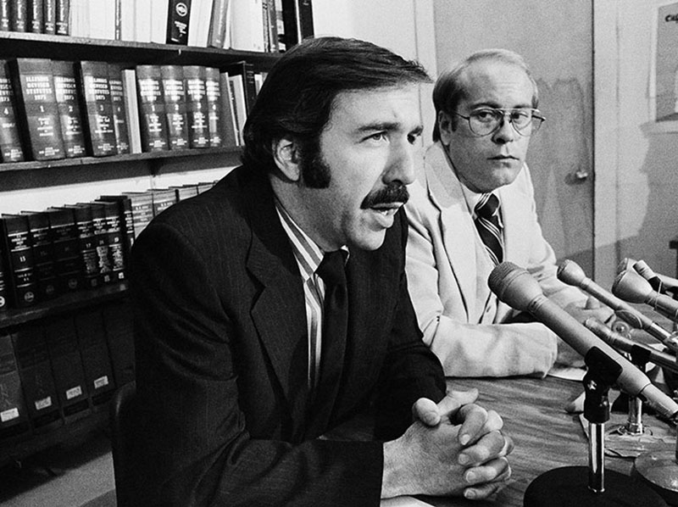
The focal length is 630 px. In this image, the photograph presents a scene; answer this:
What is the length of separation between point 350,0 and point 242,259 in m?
2.86

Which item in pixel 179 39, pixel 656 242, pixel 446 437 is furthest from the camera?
pixel 656 242

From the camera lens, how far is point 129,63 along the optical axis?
8.48 ft

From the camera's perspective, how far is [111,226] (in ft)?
7.61

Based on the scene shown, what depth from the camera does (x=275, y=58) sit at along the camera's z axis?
281 cm

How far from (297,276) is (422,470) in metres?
0.41

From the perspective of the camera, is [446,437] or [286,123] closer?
[446,437]

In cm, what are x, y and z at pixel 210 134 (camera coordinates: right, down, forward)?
(-52, -49, 258)

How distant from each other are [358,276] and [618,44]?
2.63m

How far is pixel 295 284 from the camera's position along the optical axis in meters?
1.11

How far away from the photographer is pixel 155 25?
236cm

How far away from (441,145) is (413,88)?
60 centimetres

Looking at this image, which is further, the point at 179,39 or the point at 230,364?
the point at 179,39

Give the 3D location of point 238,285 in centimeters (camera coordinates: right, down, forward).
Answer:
(-17, 5, 104)

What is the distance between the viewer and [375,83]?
1.10 metres

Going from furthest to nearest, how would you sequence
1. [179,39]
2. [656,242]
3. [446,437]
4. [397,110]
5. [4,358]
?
[656,242], [179,39], [4,358], [397,110], [446,437]

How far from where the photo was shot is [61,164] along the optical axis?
2119mm

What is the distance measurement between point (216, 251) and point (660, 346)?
894mm

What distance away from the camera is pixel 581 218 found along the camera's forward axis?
3.46 m

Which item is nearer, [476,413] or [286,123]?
[476,413]

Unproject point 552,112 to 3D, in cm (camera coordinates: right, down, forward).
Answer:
(116, -77, 343)

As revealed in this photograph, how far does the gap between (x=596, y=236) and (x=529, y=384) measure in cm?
249

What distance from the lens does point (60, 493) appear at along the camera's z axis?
227cm
